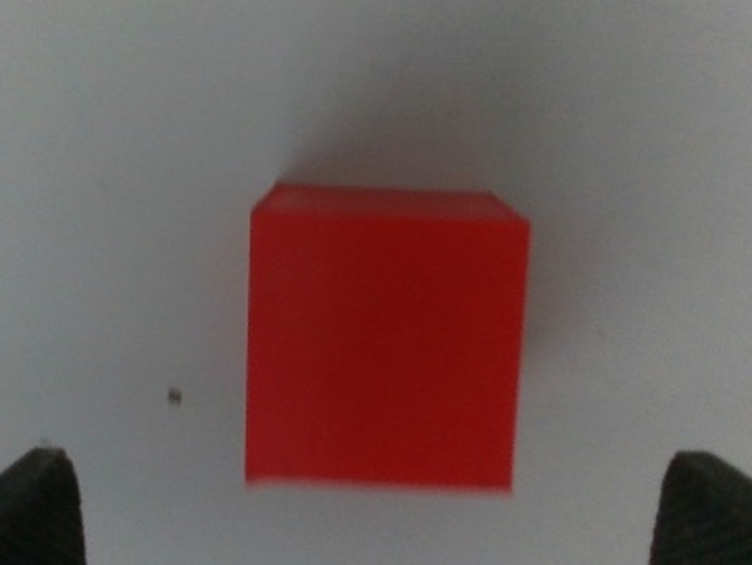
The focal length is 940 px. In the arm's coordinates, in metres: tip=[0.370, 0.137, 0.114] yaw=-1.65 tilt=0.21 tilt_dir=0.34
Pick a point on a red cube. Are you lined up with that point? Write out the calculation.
Red cube: pixel (388, 267)
Where the gripper would land: (374, 402)
Error right in the picture: about 0.002 m
Error up in the picture: about 0.024 m
Picture right, in the arm's axes = (cos(yaw), sin(yaw)) = (cos(-1.65), sin(-1.65)) = (-0.079, -0.997)
Picture up, in the arm's axes = (-sin(yaw), cos(yaw)) = (0.997, -0.079)
Move = error right * picture right + error up * picture up = 0.002 * (-0.079, -0.997) + 0.024 * (0.997, -0.079) = (0.024, -0.004) m
Target = tip + move = (0.370, 0.137) + (0.024, -0.004) = (0.394, 0.133) m
Distance to move = sqrt(0.024^2 + (-0.004)^2) = 0.024 m
Lined up (within 0.02 m)? 0.024 >= 0.02, so no
